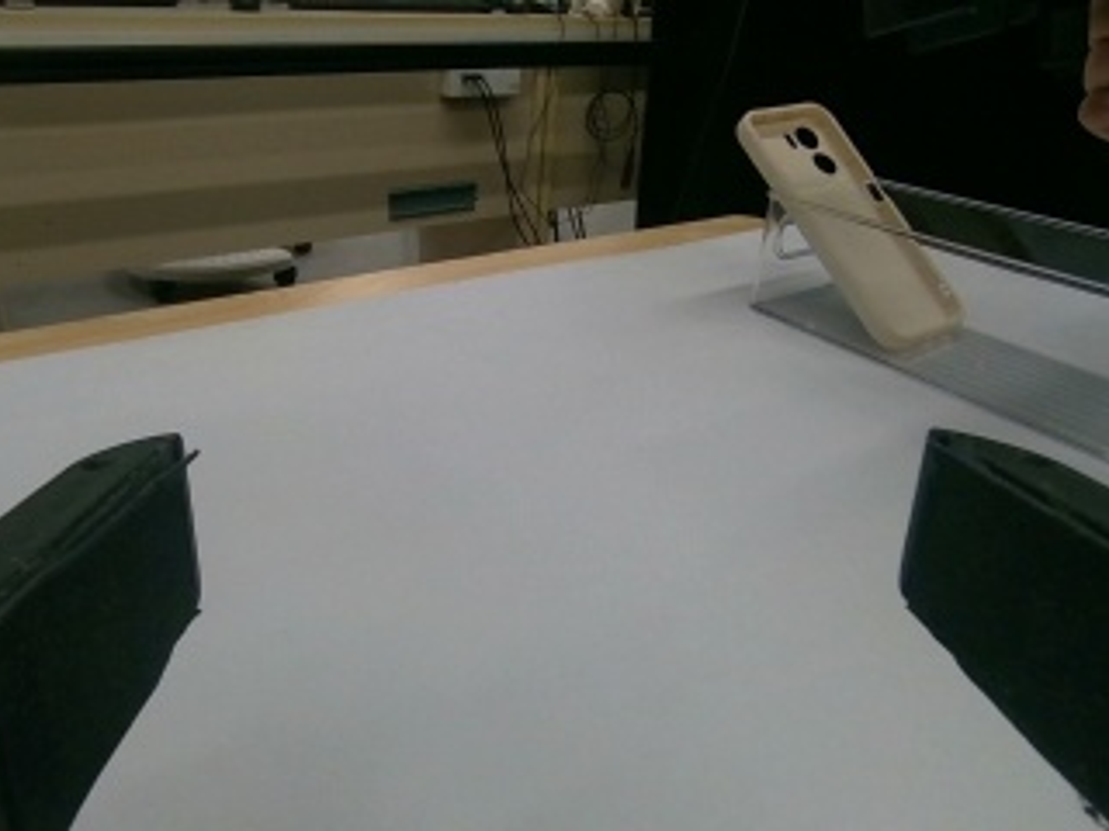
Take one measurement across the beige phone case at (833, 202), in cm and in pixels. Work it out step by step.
Physical size ≈ 16.8 cm
Endpoints: (769, 109), (928, 340)
Apparent size = √((928 − 769)² + (340 − 109)²) = 280 px
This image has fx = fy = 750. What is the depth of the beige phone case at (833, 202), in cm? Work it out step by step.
Depth = focal length × physical size / apparent size = 750 × 16.8 / 280 = 45.0 cm
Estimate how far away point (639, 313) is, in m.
0.46
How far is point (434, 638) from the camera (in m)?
0.23
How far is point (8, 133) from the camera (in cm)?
119.9
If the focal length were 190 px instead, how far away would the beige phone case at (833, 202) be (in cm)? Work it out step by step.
Depth = focal length × physical size / apparent size = 190 × 16.8 / 280 = 11.4 cm
